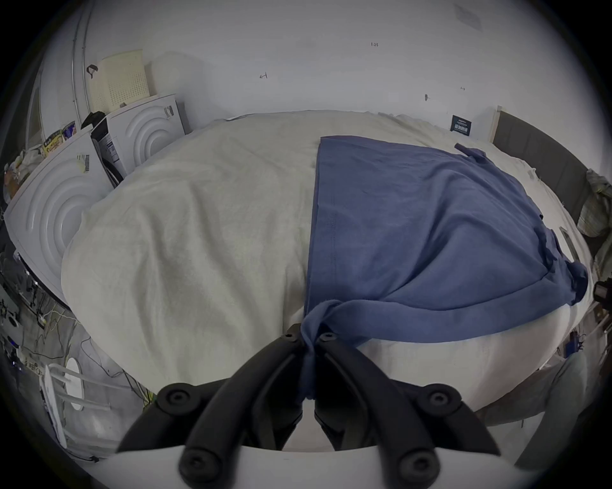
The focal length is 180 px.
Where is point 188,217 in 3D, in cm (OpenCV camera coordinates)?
(-16.2, -3.7, 21.4)

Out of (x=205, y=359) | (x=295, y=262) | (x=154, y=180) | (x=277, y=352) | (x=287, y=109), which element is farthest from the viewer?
(x=287, y=109)

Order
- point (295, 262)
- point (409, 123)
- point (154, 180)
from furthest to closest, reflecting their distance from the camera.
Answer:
point (409, 123), point (154, 180), point (295, 262)

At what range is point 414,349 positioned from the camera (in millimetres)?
117

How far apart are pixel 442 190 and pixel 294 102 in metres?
1.040

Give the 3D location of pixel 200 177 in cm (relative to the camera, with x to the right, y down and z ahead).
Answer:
(-20.0, -12.8, 29.2)

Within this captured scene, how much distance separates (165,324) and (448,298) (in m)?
0.263

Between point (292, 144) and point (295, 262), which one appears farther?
point (292, 144)

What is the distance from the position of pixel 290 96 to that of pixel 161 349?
1.218 meters

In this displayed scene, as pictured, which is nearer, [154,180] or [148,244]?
[148,244]

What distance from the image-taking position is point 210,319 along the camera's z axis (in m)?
0.130

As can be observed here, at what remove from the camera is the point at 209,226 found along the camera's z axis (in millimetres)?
201

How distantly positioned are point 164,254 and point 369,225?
24.0 cm

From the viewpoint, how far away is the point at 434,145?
0.401 metres

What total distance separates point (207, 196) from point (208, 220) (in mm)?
62

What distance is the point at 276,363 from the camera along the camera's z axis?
6.7 centimetres

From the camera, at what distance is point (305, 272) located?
0.158m

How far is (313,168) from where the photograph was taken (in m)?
0.279

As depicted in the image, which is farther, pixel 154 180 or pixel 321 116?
pixel 321 116

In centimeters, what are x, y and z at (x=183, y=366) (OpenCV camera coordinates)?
(-9.9, 9.8, 10.2)

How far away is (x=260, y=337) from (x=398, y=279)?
12.5 cm

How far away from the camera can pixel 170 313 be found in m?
0.130

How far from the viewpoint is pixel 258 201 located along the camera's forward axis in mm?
226
